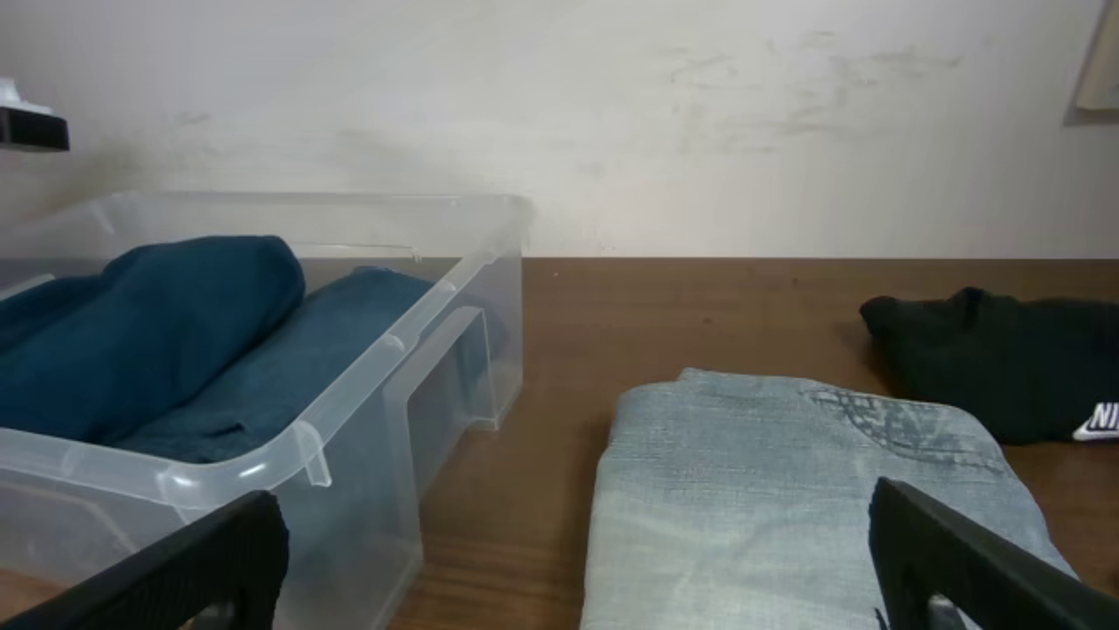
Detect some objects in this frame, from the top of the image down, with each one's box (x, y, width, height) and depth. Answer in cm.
- clear plastic bin: [0, 192, 530, 438], 22.2 cm
- dark teal cloth: [0, 236, 304, 208], 33.7 cm
- dark teal cloth: [114, 268, 318, 196], 33.1 cm
- black cloth: [860, 287, 259, 157], 35.2 cm
- light blue denim jeans: [582, 369, 490, 261], 26.2 cm

